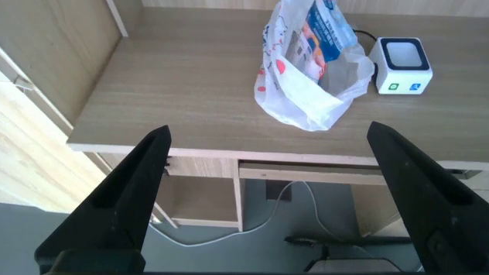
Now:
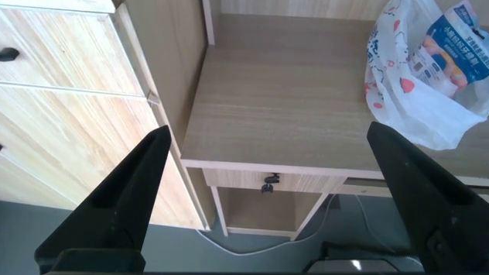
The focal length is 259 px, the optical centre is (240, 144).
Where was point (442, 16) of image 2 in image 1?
[314, 2]
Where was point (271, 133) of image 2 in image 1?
[160, 118]
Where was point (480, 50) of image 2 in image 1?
[333, 32]
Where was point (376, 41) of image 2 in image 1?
[267, 27]
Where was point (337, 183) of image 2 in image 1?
[233, 167]
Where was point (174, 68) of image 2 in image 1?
[60, 57]
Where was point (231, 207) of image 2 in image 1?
[178, 199]
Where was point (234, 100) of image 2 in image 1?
[133, 88]
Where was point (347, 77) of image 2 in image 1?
[249, 65]
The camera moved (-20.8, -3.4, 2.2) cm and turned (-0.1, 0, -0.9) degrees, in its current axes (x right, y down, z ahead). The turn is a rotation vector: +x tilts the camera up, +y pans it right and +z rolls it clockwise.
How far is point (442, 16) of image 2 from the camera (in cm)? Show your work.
Same point in image 1: (314, 2)
Lens distortion: small
Corrected for the turn = (314, 2) rotated by (0.1, 0, 0.9) degrees = (316, 3)
Disparity in x = 316 - 442 = -126 px
Pixels from centre = 316 - 240 = 76 px
Depth = (focal length × move right - pixels from centre × move ahead) / disparity = (259 × (-20.8) - 76 × 2.2) / (-126) = (-5387.2 - 167.2) / (-126) = -5554.4 / (-126) = 44.1 cm
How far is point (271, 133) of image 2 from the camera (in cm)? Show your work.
Same point in image 1: (160, 118)
Lens distortion: small
Corrected for the turn = (160, 118) rotated by (0.1, 0, 0.9) degrees = (160, 116)
Disparity in x = 160 - 271 = -111 px
Pixels from centre = 160 - 240 = -80 px
Depth = (focal length × move right - pixels from centre × move ahead) / disparity = (259 × (-20.8) - (-80) × 2.2) / (-111) = (-5387.2 - (-176)) / (-111) = -5211.2 / (-111) = 46.9 cm
